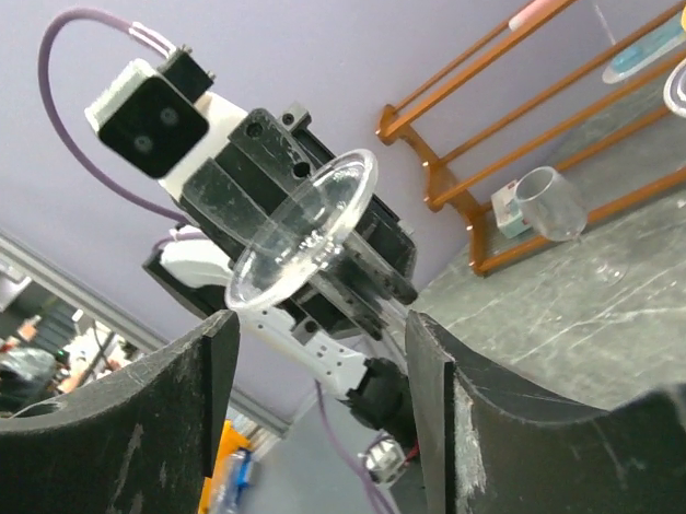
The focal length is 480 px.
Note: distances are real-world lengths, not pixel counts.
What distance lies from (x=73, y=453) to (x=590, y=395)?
0.605 metres

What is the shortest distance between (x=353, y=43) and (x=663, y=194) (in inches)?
21.00

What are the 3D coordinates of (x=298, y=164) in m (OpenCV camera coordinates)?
(-0.020, -0.041, 0.209)

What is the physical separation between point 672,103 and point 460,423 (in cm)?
25.2

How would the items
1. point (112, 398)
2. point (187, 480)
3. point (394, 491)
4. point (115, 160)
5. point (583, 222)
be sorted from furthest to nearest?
point (115, 160) → point (394, 491) → point (583, 222) → point (187, 480) → point (112, 398)

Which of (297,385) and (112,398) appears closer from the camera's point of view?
(112,398)

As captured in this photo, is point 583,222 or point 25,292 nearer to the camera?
point 583,222

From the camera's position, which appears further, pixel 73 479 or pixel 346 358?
pixel 346 358

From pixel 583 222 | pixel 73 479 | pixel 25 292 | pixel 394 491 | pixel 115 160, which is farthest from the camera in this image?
pixel 25 292

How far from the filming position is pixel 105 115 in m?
0.217

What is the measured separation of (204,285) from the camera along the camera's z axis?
55.0 centimetres

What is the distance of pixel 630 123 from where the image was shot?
2.574 ft

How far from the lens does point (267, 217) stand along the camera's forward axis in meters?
0.207

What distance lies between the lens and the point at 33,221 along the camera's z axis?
0.787m

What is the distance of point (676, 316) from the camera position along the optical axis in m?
0.536

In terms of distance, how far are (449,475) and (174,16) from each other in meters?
0.827

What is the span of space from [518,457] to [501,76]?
930 mm

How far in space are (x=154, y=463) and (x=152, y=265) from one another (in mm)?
496

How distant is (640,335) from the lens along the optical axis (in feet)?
1.817

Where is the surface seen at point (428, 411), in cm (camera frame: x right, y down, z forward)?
(2.0, 3.6, 11.2)

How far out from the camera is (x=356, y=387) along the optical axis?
0.632 meters

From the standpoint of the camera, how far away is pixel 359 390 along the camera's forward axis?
2.085ft

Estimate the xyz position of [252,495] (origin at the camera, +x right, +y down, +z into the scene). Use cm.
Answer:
(-17.7, 46.4, 91.9)
